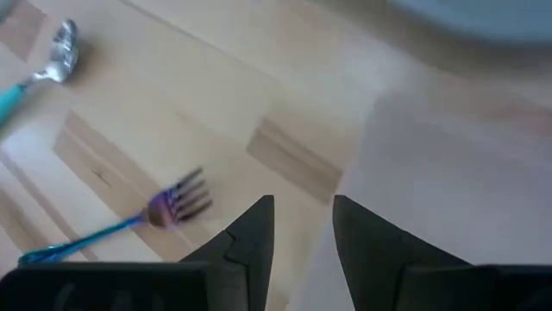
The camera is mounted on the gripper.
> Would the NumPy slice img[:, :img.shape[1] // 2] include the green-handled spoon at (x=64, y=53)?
yes
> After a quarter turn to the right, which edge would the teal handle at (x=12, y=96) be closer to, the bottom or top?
top
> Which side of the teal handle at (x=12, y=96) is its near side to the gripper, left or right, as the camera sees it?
right
